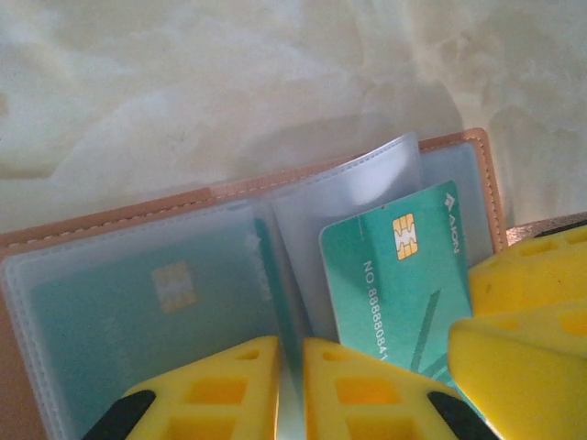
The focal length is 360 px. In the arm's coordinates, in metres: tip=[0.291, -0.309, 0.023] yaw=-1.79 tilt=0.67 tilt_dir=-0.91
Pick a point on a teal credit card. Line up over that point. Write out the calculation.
Teal credit card: at (396, 258)
Going straight down, the gripper lands at: (290, 354)
Offset right in the image: about 0.024 m
Offset up in the image: about 0.025 m
Image right, in the arm's axes = (cos(yaw), sin(yaw)) = (cos(-1.79), sin(-1.79)) = (-0.217, -0.976)
Image up, in the arm's axes = (-sin(yaw), cos(yaw)) = (0.976, -0.217)
Move = offset right * image right + offset up * image up = 0.024 * (-0.217, -0.976) + 0.025 * (0.976, -0.217) = (0.019, -0.029) m
Target = tip + move = (0.291, -0.309) + (0.019, -0.029) = (0.310, -0.338) m
Length of the move = sqrt(0.019^2 + (-0.029)^2) = 0.035 m
Already lined up (within 0.02 m)? 0.035 >= 0.02, so no
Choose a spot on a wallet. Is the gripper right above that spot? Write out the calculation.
Wallet: at (123, 295)
Going straight down, the gripper lands at: (290, 354)
Offset right in the image: about -0.040 m
Offset up in the image: about 0.018 m
Image right, in the arm's axes = (cos(yaw), sin(yaw)) = (cos(-1.79), sin(-1.79)) = (-0.217, -0.976)
Image up, in the arm's axes = (-sin(yaw), cos(yaw)) = (0.976, -0.217)
Move = offset right * image right + offset up * image up = -0.040 * (-0.217, -0.976) + 0.018 * (0.976, -0.217) = (0.026, 0.035) m
Target = tip + move = (0.291, -0.309) + (0.026, 0.035) = (0.317, -0.274) m
Length of the move = sqrt(0.026^2 + 0.035^2) = 0.044 m
Lined up (within 0.02 m)? 0.044 >= 0.02, so no
